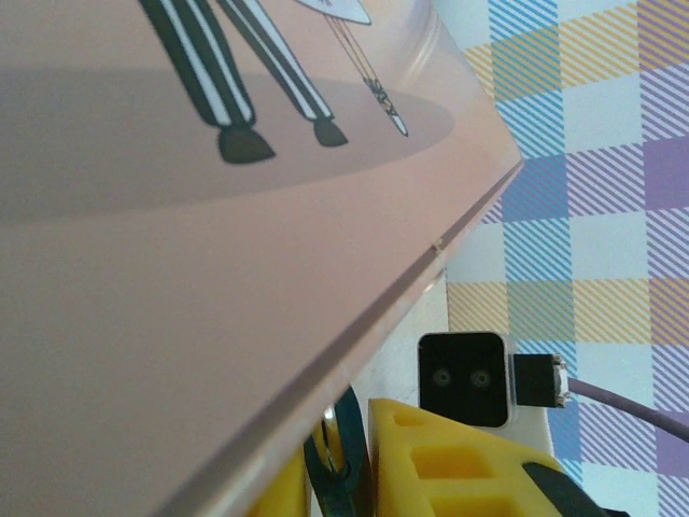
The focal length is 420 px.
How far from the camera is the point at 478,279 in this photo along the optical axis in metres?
0.65

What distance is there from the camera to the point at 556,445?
2.019ft

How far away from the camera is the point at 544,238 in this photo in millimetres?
602

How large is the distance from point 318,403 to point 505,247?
24.39 inches

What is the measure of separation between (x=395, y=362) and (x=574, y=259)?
329 millimetres

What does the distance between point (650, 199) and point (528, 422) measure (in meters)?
0.50

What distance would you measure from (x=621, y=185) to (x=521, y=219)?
12.9 centimetres

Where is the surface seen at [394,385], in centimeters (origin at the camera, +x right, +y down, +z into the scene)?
(5.7, 12.6, 42.6)

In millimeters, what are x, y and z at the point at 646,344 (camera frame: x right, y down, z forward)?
(407, 111, 553)

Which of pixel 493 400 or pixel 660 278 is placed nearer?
pixel 493 400

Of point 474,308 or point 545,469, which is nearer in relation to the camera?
point 545,469

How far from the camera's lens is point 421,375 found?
20.1cm

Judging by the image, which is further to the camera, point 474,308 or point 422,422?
point 474,308

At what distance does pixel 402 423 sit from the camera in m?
0.08

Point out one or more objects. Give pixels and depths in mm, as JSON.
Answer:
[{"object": "padlock", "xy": [351, 452], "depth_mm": 73}]

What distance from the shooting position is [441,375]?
0.20 metres

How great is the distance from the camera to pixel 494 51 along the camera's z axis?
613 millimetres

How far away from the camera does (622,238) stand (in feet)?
1.82
